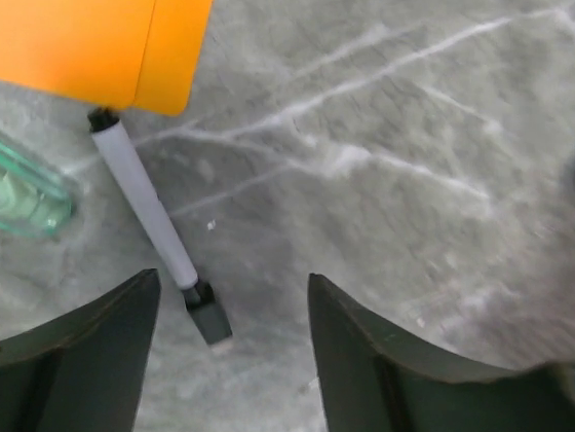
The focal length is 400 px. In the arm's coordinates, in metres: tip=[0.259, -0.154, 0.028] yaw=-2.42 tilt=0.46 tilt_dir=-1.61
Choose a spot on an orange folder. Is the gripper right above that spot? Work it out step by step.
Orange folder: pixel (116, 44)
Where the gripper would land: (219, 252)
Gap right in the image ≈ -0.028 m
Gap up in the image ≈ 0.079 m
Image right, in the arm's axes = (cos(yaw), sin(yaw)) = (cos(-2.42), sin(-2.42)) = (-0.751, -0.661)
Image up, in the arm's axes = (-sin(yaw), cos(yaw)) = (0.661, -0.751)
Move = gap right × image right + gap up × image up = -0.028 × (-0.751, -0.661) + 0.079 × (0.661, -0.751) = (0.073, -0.041) m
Target = tip + move = (0.259, -0.154) + (0.073, -0.041) = (0.332, -0.195) m
Length of the move = √(0.073² + (-0.041)²) = 0.084 m
Lined up (within 0.02 m)? 0.084 ≥ 0.02, so no
